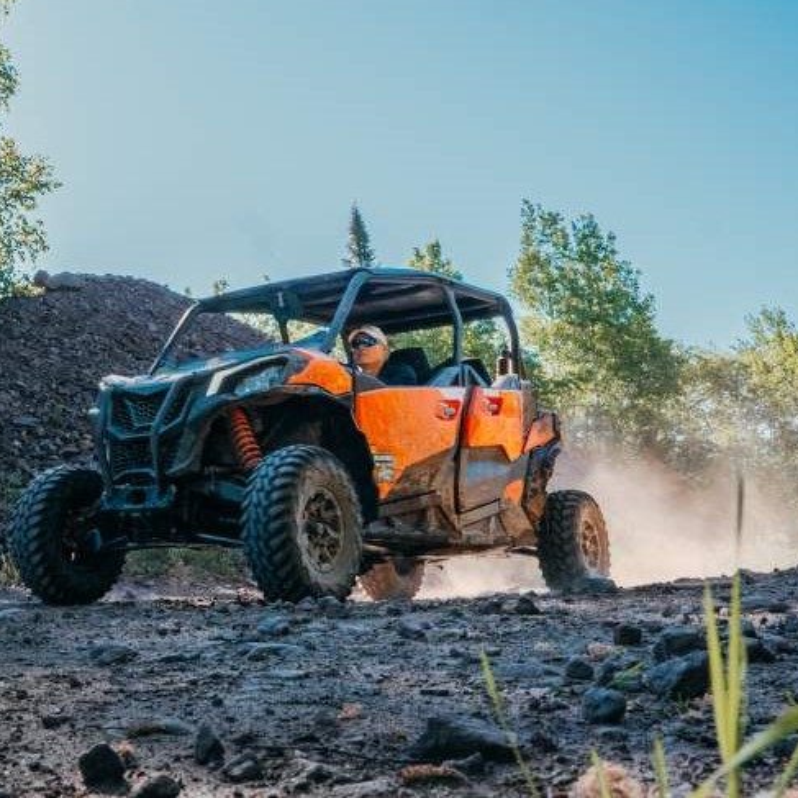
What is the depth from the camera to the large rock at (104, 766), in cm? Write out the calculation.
Edge pixels: (77, 766), (125, 766)
Actual size across the view: about 11.8 cm
Apparent size = 125 - 77 = 48 px
Focal length: about 1080 px
Depth = focal length * actual size / apparent size = 1080 * 11.8 / 48 = 265.5 cm
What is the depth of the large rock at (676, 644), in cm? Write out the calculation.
Edge pixels: (652, 648), (705, 636)
Actual size across the view: about 19.5 cm
Apparent size = sqrt((705 - 652)^2 + (648 - 636)^2) = 54 px
Depth = focal length * actual size / apparent size = 1080 * 19.5 / 54 = 390.0 cm
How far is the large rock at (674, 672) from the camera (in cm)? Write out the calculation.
Edge pixels: (647, 675), (709, 675)
Actual size across the view: about 18.4 cm
Apparent size = 709 - 647 = 62 px
Depth = focal length * actual size / apparent size = 1080 * 18.4 / 62 = 320.5 cm
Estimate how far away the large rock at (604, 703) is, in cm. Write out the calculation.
Edge pixels: (582, 705), (627, 705)
Actual size across the view: about 12.7 cm
Apparent size = 627 - 582 = 45 px
Depth = focal length * actual size / apparent size = 1080 * 12.7 / 45 = 304.8 cm
